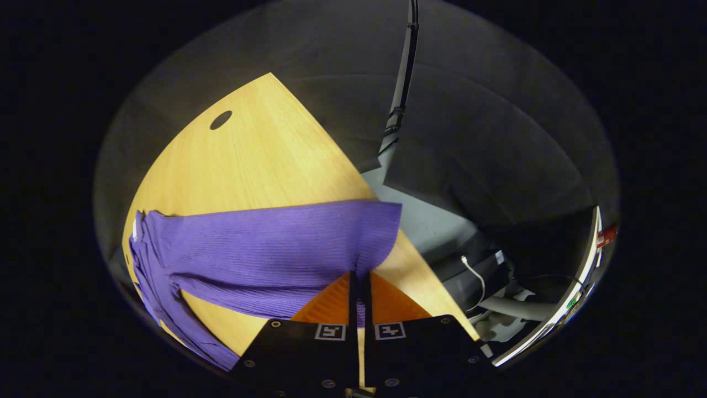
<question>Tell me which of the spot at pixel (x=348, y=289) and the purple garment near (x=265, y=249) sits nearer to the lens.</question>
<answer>spot at pixel (x=348, y=289)</answer>
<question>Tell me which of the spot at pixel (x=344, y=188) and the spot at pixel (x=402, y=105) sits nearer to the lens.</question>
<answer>spot at pixel (x=344, y=188)</answer>
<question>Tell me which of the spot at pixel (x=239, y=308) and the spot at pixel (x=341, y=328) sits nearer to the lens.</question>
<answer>spot at pixel (x=341, y=328)</answer>
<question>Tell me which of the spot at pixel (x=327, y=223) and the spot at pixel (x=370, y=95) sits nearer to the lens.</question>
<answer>spot at pixel (x=327, y=223)</answer>
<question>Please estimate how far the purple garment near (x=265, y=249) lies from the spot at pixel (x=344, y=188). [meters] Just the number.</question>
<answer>0.096</answer>
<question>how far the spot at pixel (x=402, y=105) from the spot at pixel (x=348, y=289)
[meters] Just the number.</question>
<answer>0.650</answer>
